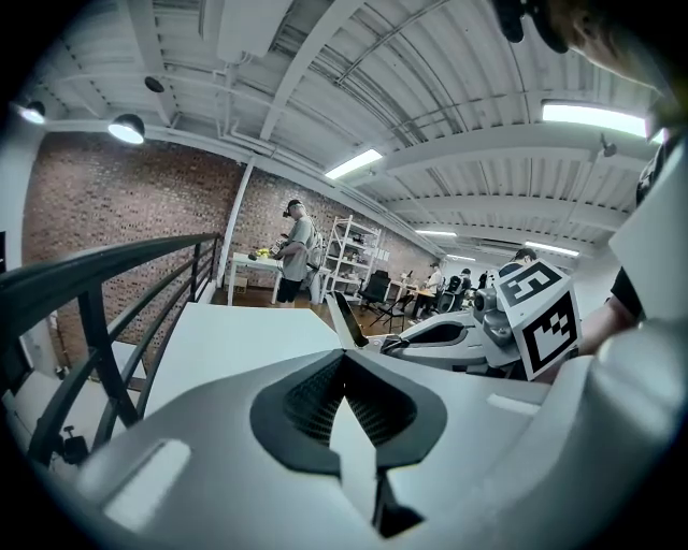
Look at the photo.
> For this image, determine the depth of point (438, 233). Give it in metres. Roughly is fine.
3.9
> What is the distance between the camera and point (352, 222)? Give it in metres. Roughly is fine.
3.4
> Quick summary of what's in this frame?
A fisheye view of a workshop-style room with a brick wall, white ceiling beams, a white tabletop, people working in the background, and gripper hardware with black-and-white markers up close.
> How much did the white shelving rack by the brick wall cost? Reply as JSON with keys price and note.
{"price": null, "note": "can't tell the cost from a photo"}
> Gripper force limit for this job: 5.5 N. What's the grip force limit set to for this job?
The grip force limit is 5.5 N.
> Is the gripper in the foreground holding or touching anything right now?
I can't see any object held in the foreground gripper.
